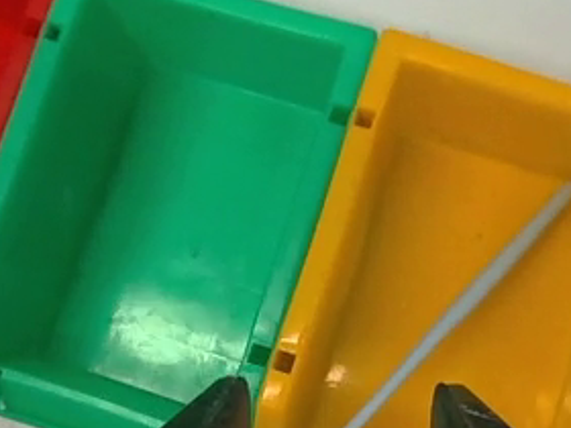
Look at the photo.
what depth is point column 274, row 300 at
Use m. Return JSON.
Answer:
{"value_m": 0.28}
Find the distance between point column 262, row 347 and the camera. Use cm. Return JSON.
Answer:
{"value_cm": 27}
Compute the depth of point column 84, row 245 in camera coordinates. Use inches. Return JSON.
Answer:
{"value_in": 14}
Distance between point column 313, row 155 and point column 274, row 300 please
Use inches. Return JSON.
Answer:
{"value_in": 2}
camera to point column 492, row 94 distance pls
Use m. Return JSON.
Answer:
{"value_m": 0.29}
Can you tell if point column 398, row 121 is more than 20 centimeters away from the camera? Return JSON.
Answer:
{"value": true}
